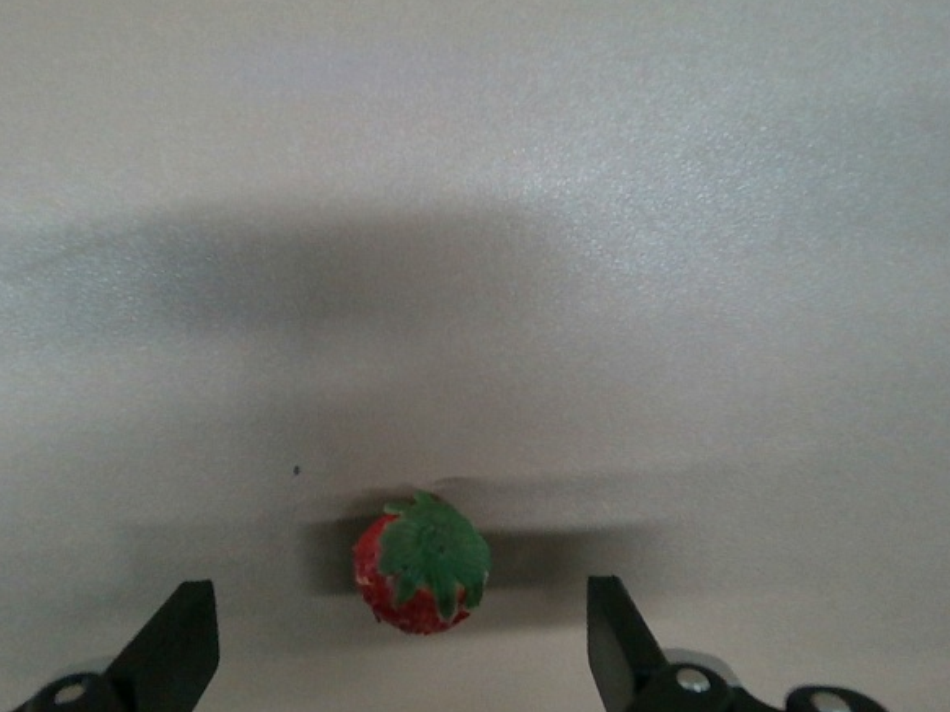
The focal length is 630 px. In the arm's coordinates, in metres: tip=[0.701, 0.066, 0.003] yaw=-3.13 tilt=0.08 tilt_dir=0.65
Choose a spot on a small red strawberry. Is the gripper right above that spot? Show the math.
Small red strawberry: pixel (419, 559)
Spot straight below the gripper: (402, 587)
Offset right in the image ≈ 0.005 m
Offset up in the image ≈ 0.014 m
Image right, in the arm's axes = (cos(yaw), sin(yaw)) = (cos(-3.13), sin(-3.13)) = (-1.000, -0.012)
Image up, in the arm's axes = (-sin(yaw), cos(yaw)) = (0.012, -1.000)
Move = offset right × image right + offset up × image up = 0.005 × (-1.000, -0.012) + 0.014 × (0.012, -1.000) = (-0.005, -0.014) m
New position = tip + move = (0.701, 0.066) + (-0.005, -0.014) = (0.696, 0.052) m
Length of the move = √((-0.005)² + (-0.014)²) = 0.015 m
Lined up (within 0.02 m)? 0.015 < 0.02, so yes
